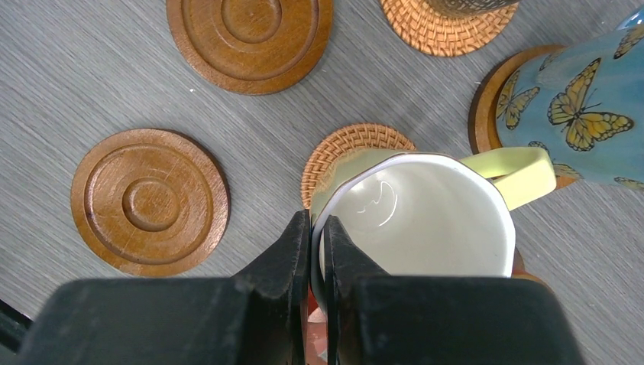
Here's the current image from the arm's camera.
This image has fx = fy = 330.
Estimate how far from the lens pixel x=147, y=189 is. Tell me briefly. About 23.6 cm from the camera.
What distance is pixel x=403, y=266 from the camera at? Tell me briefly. 16.4 cm from the camera.
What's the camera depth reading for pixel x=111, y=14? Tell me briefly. 22.2 cm, roughly.
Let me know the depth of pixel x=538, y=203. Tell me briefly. The depth is 26.8 cm.
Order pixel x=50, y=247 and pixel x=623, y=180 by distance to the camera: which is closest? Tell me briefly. Closer: pixel x=623, y=180
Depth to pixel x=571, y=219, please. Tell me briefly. Looks like 27.2 cm.
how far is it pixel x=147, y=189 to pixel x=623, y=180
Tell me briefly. ~28.4 cm
